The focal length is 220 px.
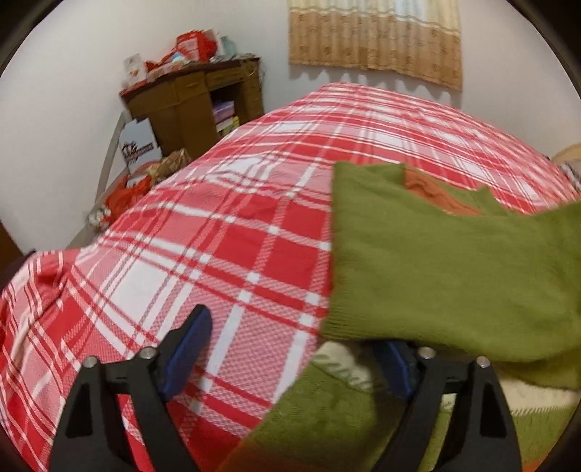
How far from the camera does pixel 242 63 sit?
1.35 metres

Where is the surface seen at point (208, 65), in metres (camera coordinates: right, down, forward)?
(-0.509, -1.243, 1.077)

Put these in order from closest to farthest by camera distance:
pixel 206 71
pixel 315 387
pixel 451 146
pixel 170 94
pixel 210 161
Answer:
pixel 315 387 < pixel 210 161 < pixel 451 146 < pixel 170 94 < pixel 206 71

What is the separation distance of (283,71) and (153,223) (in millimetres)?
2149

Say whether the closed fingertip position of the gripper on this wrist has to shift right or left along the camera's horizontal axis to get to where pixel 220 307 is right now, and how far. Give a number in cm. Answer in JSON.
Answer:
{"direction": "left", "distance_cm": 3.7}

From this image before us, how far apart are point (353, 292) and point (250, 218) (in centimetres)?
10.1

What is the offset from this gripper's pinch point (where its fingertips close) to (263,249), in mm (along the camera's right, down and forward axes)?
(-13, -33, 20)

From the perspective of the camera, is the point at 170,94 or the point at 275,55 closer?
the point at 170,94

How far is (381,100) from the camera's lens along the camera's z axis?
1.892ft

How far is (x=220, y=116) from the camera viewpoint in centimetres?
146.7

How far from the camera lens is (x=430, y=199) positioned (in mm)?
176

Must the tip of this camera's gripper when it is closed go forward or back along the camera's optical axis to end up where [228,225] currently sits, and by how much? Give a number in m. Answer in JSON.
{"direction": "forward", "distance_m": 0.038}

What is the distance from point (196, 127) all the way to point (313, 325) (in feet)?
4.96

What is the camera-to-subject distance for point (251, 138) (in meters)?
0.32

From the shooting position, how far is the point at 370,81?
4.606 ft

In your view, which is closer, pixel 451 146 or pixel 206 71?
pixel 451 146

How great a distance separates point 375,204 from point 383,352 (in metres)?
0.11

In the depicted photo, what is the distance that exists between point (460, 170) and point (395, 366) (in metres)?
0.33

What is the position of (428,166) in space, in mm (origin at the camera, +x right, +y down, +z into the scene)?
(196, -109, 240)

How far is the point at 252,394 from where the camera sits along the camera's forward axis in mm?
91

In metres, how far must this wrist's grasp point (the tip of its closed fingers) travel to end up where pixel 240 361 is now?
0.04

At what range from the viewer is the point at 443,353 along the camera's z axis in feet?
0.26

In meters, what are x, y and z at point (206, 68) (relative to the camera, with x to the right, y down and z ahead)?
(-0.519, -1.208, 1.076)

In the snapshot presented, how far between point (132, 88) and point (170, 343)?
5.551ft

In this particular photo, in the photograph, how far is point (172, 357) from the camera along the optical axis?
7.1cm

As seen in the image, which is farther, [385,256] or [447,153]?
[447,153]

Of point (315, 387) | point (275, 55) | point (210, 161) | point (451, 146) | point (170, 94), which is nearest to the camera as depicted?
point (315, 387)
